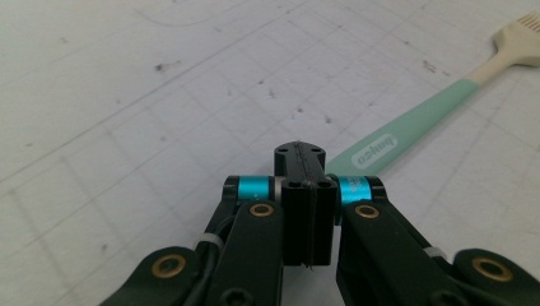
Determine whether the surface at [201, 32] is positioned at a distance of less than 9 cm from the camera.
No
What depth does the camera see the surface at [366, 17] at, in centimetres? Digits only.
17.3
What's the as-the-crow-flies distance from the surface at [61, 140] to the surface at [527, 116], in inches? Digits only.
8.7
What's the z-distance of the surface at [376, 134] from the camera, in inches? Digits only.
5.0
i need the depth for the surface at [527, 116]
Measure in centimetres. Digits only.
13.9
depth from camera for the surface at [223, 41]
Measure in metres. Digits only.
0.153
